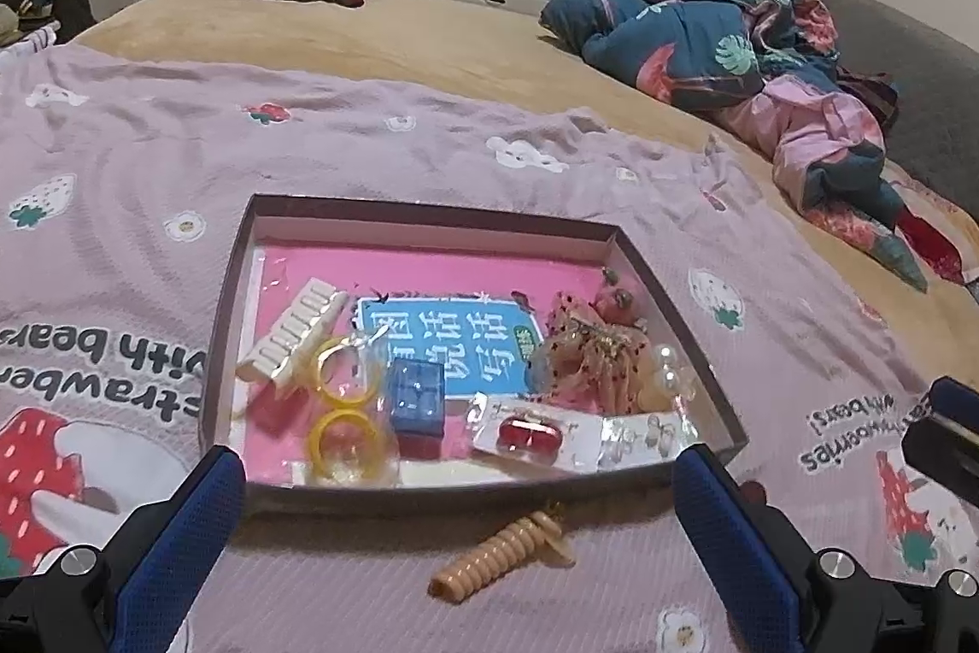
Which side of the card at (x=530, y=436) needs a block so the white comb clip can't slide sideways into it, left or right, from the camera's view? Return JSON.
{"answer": "left"}
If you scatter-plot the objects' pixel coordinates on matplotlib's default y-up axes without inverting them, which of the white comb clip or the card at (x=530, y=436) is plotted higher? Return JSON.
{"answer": "the card"}
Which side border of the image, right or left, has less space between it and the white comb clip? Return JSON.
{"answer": "left"}
